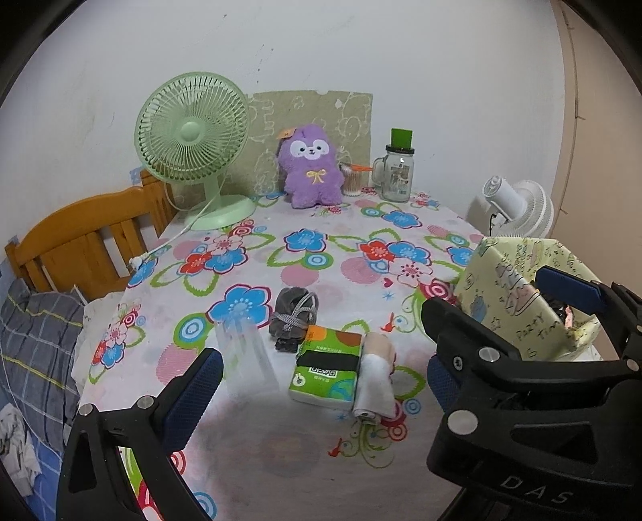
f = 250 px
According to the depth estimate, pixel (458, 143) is 64.8cm from the camera.
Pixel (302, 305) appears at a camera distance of 23.7cm.
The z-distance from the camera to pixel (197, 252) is 40.2cm.
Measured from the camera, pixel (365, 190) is 65.8cm away.
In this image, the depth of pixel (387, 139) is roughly 61.5cm.
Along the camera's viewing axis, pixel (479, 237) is 45.3cm out.
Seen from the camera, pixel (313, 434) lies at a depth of 17.5cm.
